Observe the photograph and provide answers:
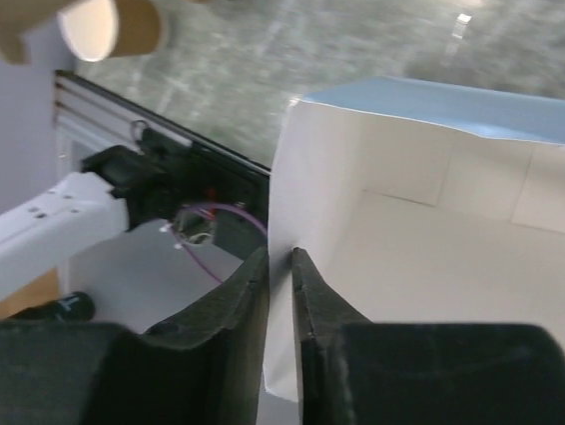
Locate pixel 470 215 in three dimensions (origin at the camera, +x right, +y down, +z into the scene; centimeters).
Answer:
(18.2, 0.3, 37.3)

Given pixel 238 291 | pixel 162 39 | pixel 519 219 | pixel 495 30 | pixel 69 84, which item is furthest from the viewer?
pixel 69 84

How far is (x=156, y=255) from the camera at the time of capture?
62.7 cm

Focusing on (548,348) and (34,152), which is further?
(34,152)

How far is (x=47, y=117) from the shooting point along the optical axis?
642 mm

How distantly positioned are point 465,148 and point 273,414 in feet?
1.60

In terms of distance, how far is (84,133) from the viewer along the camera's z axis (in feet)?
2.06

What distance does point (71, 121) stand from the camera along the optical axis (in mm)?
636

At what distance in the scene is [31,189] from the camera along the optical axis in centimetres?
67.1

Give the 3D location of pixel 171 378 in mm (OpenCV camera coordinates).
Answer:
(-14, 21, 50)

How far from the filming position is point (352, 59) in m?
0.39

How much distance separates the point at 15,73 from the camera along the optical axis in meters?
0.57

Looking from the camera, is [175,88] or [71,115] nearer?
[175,88]

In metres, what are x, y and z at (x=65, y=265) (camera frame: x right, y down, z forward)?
(-0.418, 0.102, 0.764)

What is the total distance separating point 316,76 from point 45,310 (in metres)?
0.61

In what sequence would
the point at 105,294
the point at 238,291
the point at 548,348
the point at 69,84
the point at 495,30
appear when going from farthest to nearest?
the point at 105,294 > the point at 69,84 > the point at 495,30 > the point at 238,291 > the point at 548,348

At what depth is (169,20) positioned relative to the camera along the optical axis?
0.49m

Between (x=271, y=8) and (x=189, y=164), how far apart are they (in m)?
0.21

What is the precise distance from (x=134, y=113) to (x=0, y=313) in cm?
43.6

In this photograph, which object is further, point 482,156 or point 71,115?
point 71,115

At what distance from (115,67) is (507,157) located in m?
0.51

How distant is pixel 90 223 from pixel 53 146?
384 millimetres

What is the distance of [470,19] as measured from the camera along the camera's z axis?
1.095ft
